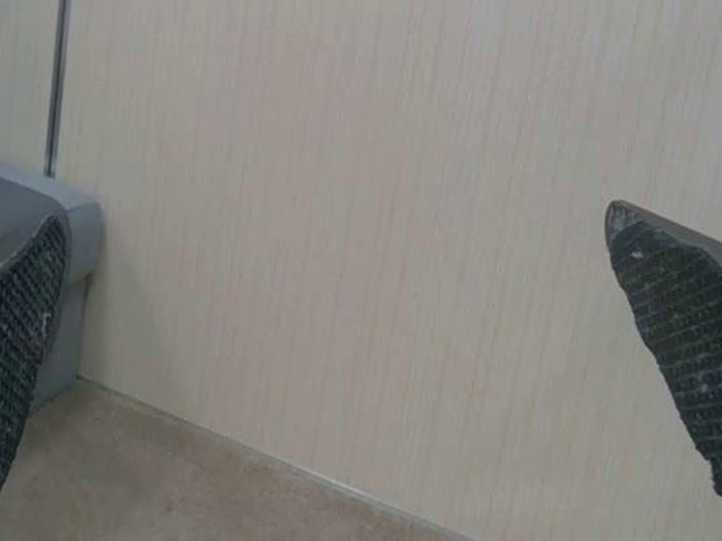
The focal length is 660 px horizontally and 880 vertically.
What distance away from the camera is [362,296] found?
108.5cm

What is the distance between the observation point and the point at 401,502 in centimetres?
112.9

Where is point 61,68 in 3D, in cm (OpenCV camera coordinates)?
(-54.0, -27.3, 112.2)

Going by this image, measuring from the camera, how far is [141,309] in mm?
1161

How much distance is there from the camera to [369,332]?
1092 millimetres

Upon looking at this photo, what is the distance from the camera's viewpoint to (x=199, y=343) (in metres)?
1.150

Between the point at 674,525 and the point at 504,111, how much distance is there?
52.4cm

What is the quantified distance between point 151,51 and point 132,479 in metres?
0.532

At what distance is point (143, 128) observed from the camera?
43.67 inches

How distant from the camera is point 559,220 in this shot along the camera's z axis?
101.3 centimetres

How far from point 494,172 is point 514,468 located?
352 millimetres

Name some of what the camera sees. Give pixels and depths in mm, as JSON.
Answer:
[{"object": "wall panel", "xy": [466, 138], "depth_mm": 1019}]

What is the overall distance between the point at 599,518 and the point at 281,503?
0.488m

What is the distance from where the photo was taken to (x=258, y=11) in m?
1.044

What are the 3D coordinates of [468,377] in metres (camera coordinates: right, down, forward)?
(0.165, 0.125, 1.075)
